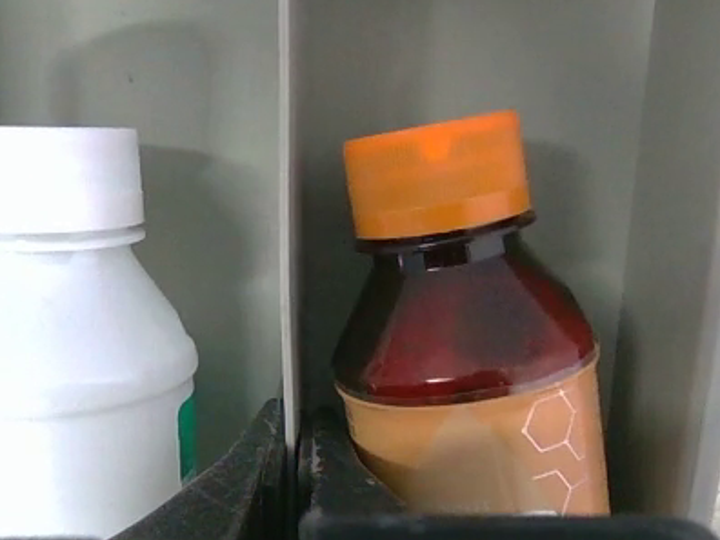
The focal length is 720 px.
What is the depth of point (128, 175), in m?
0.116
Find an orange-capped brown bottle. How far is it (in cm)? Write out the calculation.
Position in the image: (468, 355)
Edges: (346, 327), (580, 310)
Apparent size = sqrt((580 - 346)**2 + (327 - 310)**2) = 235 px
True size ~ 4.1 cm
Distance = focal length * true size / apparent size = 720 * 4.1 / 235 = 12.6 cm
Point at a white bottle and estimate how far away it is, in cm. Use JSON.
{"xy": [55, 370], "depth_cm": 10.9}
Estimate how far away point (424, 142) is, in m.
0.115
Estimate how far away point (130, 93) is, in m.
0.141
